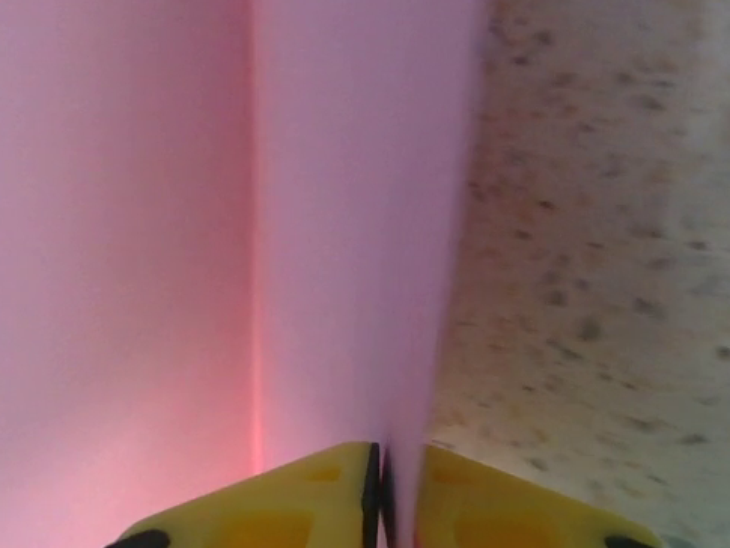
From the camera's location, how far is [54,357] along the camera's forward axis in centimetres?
13.2

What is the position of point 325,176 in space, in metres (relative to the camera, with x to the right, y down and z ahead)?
(-0.008, -0.020, 0.119)

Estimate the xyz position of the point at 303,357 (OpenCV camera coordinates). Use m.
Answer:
(-0.014, 0.019, 0.135)

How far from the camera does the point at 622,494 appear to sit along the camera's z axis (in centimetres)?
9.3

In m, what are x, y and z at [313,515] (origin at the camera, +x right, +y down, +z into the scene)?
(-0.006, 0.028, 0.068)

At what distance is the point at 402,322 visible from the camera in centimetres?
11.3

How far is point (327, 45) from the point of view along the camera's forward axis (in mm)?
112

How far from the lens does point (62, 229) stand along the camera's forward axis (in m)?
0.123

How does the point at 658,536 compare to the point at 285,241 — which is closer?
the point at 658,536

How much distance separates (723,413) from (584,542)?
0.118ft

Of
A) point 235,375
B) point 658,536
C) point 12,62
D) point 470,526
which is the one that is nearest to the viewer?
point 470,526

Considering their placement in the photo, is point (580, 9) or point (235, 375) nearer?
point (580, 9)

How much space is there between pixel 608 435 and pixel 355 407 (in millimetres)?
52

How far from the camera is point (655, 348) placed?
3.39 inches

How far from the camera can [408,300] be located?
0.112m

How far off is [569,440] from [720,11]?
67mm

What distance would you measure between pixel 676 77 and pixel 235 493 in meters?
0.079

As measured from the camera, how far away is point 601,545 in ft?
0.198

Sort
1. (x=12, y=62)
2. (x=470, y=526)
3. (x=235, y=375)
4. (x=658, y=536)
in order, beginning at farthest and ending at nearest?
(x=235, y=375) > (x=12, y=62) > (x=658, y=536) > (x=470, y=526)

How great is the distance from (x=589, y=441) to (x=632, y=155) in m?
0.046

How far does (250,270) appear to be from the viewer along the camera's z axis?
13.9 centimetres

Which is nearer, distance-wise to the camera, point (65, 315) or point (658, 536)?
point (658, 536)

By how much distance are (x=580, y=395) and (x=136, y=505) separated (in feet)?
0.378
